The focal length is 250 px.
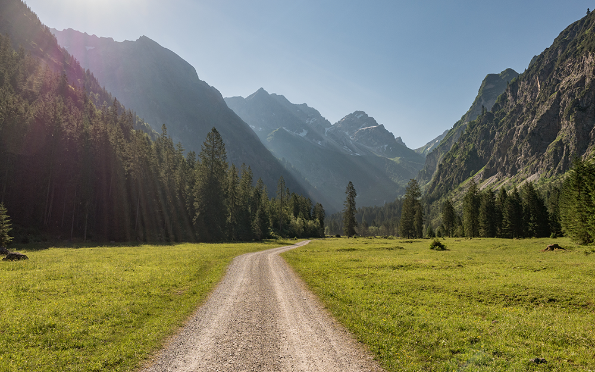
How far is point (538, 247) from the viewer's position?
4581 centimetres

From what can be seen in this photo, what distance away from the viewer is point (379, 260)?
110 ft

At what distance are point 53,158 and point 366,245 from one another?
7927 centimetres

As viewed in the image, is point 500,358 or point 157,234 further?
point 157,234

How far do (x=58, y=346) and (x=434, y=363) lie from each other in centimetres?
1448

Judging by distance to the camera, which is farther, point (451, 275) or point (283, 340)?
point (451, 275)

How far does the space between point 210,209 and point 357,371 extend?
69.2m

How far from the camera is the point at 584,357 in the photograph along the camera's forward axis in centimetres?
902

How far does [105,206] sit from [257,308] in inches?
2702

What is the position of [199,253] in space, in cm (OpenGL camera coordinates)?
(-1568, -1071, -3934)

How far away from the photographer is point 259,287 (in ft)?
69.2

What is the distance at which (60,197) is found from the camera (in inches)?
2389

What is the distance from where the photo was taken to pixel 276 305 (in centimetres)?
1644

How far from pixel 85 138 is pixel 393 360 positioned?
82991 mm

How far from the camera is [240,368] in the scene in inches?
341

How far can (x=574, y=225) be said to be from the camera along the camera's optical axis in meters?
52.7

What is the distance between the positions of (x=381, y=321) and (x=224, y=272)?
19265mm

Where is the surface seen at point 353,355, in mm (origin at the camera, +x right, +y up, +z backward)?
(2228, -6695, -9789)

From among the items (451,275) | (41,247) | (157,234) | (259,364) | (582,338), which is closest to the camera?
(259,364)

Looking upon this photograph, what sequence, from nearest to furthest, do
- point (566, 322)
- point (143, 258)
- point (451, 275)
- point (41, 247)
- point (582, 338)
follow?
point (582, 338)
point (566, 322)
point (451, 275)
point (143, 258)
point (41, 247)

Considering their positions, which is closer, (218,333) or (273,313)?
(218,333)

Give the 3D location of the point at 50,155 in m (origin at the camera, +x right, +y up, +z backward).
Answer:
(-59.21, 7.28, -59.31)

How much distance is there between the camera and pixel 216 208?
241 feet
